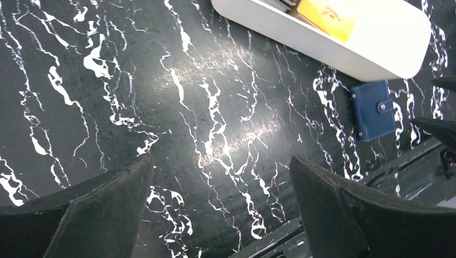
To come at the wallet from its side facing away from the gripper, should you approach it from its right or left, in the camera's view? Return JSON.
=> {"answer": "right"}
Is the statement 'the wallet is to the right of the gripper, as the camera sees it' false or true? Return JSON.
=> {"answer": "true"}
